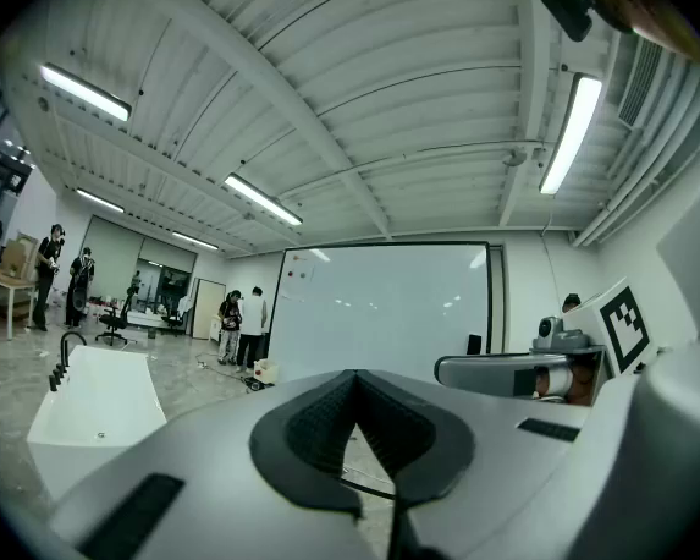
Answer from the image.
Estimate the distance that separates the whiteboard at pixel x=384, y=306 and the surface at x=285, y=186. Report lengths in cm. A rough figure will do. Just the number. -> 236
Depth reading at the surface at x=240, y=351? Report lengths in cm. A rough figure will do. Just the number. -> 322
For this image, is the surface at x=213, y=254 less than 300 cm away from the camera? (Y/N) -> N
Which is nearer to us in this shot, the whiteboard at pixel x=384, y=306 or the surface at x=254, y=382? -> whiteboard at pixel x=384, y=306
